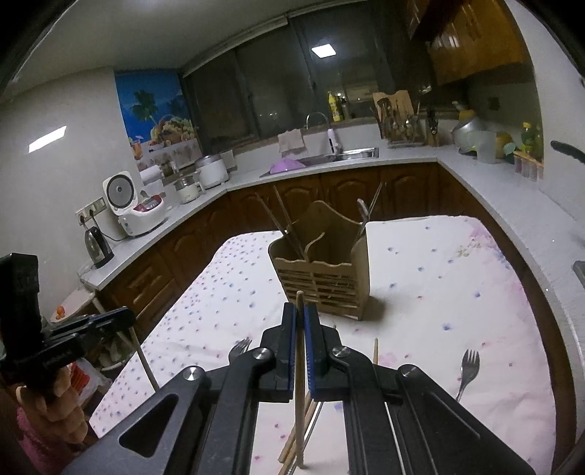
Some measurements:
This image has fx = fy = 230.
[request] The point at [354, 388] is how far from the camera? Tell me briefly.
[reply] The point at [354, 388] is at a depth of 0.061 m.
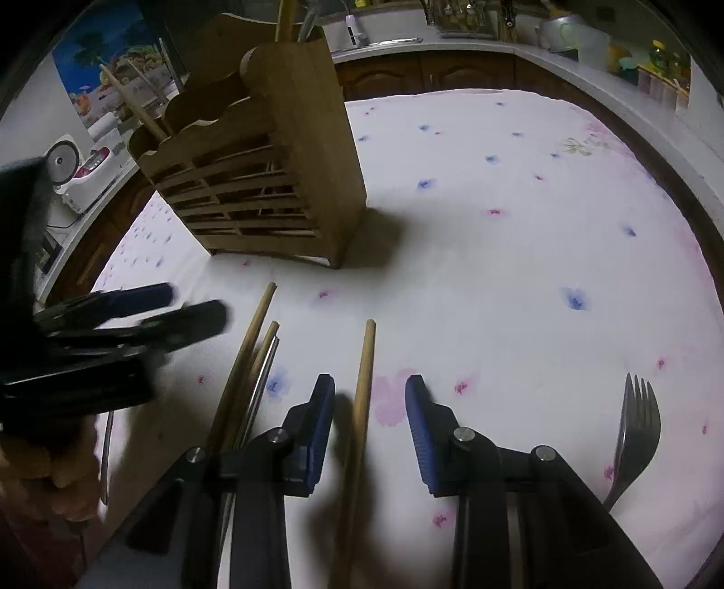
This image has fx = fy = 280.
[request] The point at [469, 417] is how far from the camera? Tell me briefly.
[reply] The point at [469, 417] is at a depth of 0.111 m.
